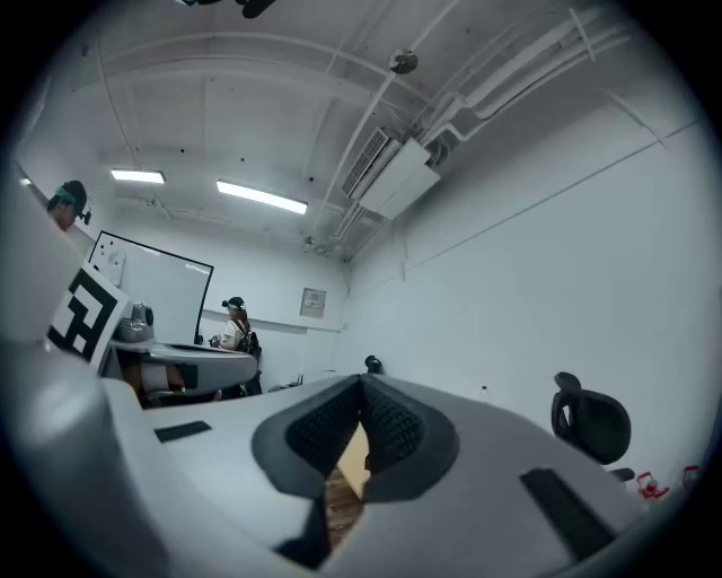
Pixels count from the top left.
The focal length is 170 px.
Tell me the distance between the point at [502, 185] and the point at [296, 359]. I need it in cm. about 378.6 cm
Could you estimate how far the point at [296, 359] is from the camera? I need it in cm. about 294.2 cm
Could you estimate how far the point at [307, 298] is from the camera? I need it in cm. about 325.8 cm
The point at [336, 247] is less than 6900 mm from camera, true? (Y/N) Y
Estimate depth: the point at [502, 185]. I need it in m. about 1.096 m
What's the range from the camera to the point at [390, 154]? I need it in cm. about 141.8 cm
